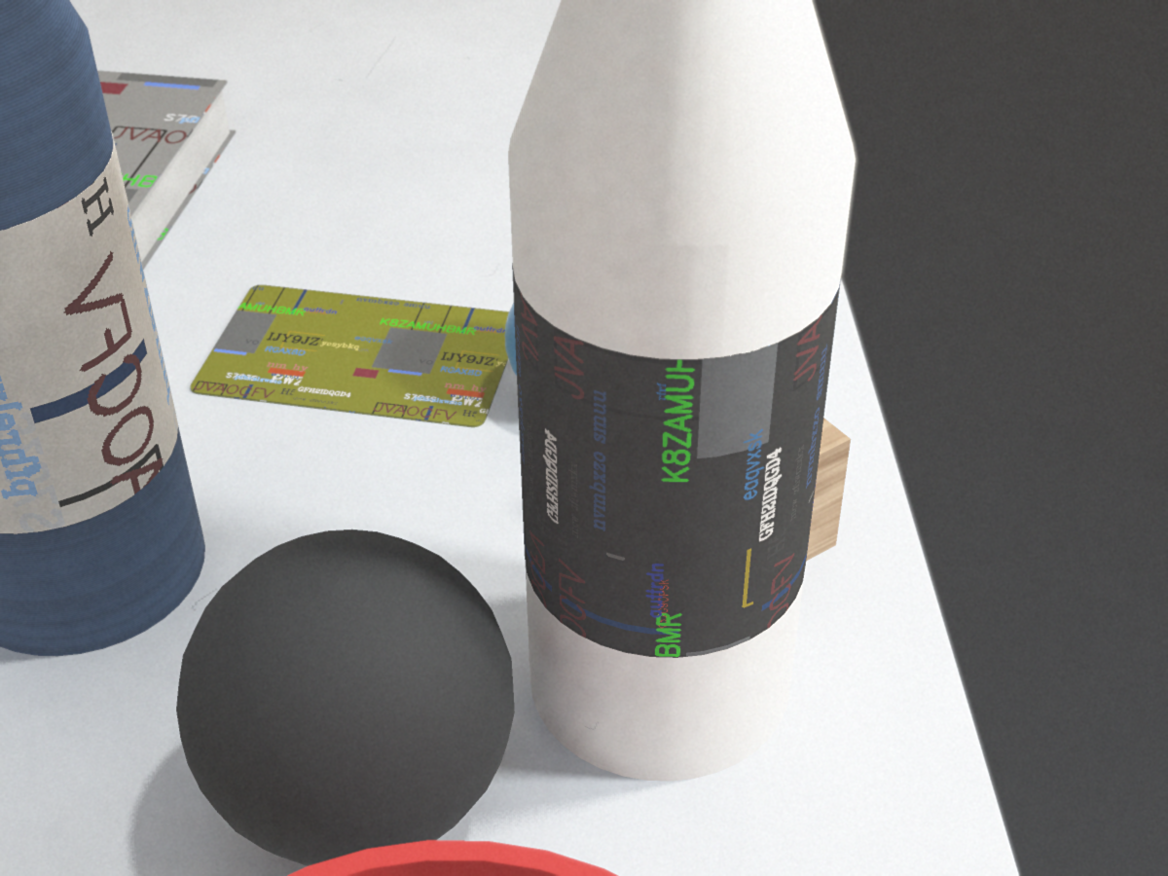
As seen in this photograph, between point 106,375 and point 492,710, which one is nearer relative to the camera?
point 492,710

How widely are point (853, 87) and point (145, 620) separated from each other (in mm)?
1904

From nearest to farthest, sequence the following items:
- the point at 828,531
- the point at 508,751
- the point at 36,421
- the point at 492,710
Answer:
1. the point at 492,710
2. the point at 36,421
3. the point at 508,751
4. the point at 828,531

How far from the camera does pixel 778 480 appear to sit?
28.8cm

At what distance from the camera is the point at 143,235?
1.599 feet

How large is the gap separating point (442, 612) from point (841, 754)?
103mm

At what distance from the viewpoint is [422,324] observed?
1.517 feet

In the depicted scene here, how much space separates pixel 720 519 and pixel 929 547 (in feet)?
3.946

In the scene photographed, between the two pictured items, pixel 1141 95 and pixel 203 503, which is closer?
pixel 203 503

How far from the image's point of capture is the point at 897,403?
161.2 cm

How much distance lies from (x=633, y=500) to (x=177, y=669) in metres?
0.136

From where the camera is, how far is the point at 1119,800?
123.1 centimetres

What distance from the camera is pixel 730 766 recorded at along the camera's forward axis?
0.339 metres

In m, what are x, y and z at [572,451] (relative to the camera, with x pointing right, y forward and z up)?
(-0.002, 0.284, -0.002)

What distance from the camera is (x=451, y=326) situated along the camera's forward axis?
18.17 inches

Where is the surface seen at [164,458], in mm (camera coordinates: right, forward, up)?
(-96, 355, -5)

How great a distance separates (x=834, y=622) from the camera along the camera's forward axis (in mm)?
371
